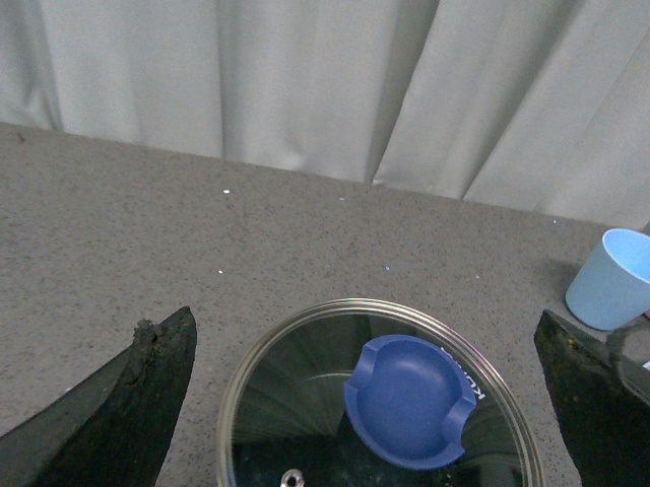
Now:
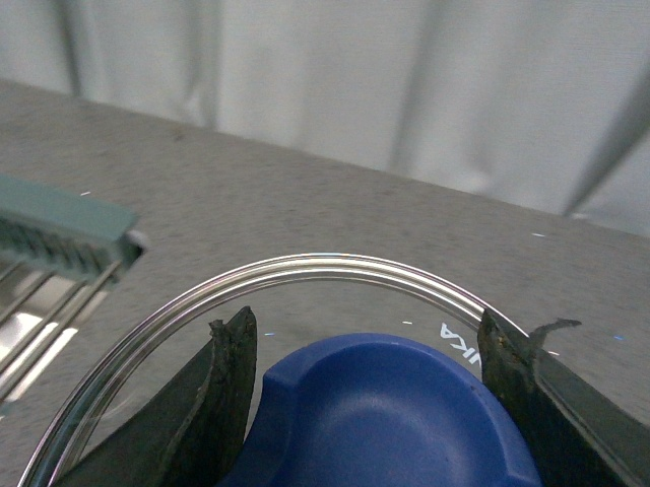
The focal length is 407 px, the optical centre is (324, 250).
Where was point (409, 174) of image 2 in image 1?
[241, 158]
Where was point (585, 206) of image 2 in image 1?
[377, 173]
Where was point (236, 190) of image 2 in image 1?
[78, 183]
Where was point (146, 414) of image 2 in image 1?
on the gripper
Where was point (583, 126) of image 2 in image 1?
[355, 110]
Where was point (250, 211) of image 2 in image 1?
[90, 200]
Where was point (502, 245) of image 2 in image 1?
[309, 208]
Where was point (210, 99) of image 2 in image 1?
[50, 104]
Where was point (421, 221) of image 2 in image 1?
[244, 196]
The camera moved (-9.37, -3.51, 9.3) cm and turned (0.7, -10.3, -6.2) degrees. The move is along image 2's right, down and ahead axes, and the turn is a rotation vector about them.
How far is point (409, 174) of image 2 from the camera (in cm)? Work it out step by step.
Match in image 1: (241, 158)
Lens distortion: small
With the camera's turn undone = (241, 158) rotated by (-0.7, 10.3, 6.2) degrees = (325, 160)
Disparity in x = 325 - 409 = -84 px
Pixels from centre = 325 - 324 = 1 px
Depth = (focal length * move right - pixels from centre * move ahead) / disparity = (407 * (-9.37) - 1 * 9.3) / (-84) = (-3813.59 - 9.3) / (-84) = -3822.89 / (-84) = 45.5 cm
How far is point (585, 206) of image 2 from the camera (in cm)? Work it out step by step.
Match in image 1: (377, 173)
Lens distortion: small
With the camera's turn undone = (377, 173) rotated by (-0.7, 10.3, 6.2) degrees = (462, 185)
Disparity in x = 462 - 585 = -123 px
Pixels from centre = 462 - 324 = 138 px
Depth = (focal length * move right - pixels from centre * move ahead) / disparity = (407 * (-9.37) - 138 * 9.3) / (-123) = (-3813.59 - 1283.4) / (-123) = -5096.99 / (-123) = 41.4 cm
